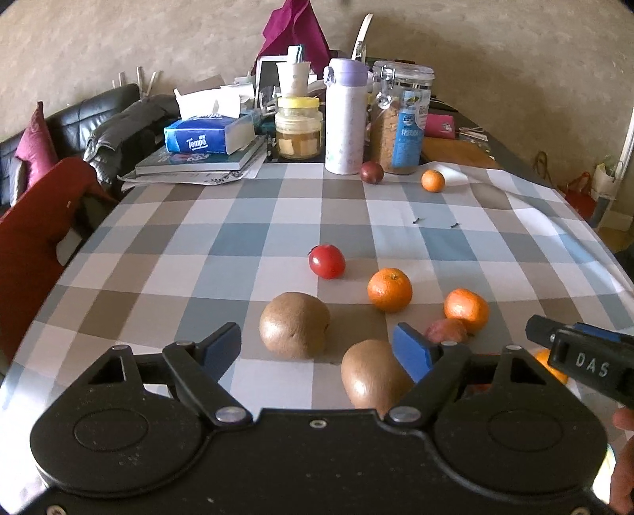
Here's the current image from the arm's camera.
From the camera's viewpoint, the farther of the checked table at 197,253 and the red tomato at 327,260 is the checked table.
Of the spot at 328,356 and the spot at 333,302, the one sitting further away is the spot at 333,302.
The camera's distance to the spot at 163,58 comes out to 1233 millimeters.
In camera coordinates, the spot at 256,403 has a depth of 204 millimeters.
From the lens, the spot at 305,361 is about 234 millimeters away.
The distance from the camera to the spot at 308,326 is 214 millimeters.
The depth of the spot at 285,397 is 209 millimeters.
